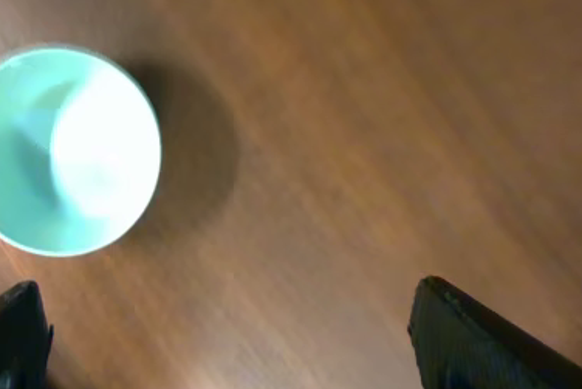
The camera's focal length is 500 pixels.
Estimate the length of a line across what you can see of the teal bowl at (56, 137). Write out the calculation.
Real span: about 12.1 cm
Opposite edges: (56, 48), (56, 254)
Apparent span = 254 - 48 = 206 px
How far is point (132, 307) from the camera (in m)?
0.341
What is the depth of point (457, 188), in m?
0.330
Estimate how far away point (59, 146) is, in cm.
33.6
